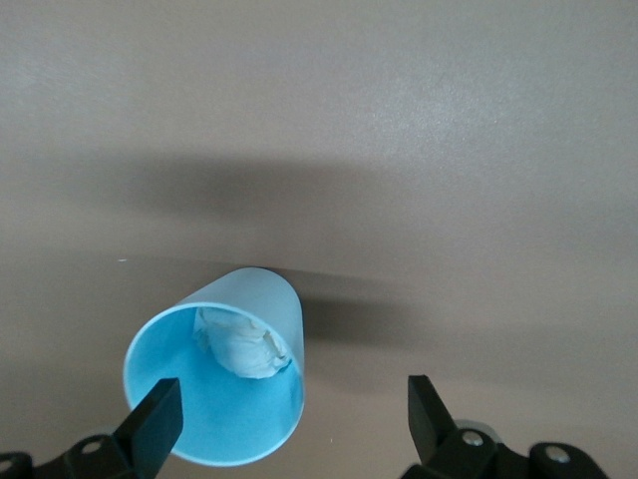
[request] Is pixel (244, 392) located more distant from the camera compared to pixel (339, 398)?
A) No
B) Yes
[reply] A)
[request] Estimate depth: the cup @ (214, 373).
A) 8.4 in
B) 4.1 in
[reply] A)
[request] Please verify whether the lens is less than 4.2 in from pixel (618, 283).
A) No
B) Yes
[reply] A)
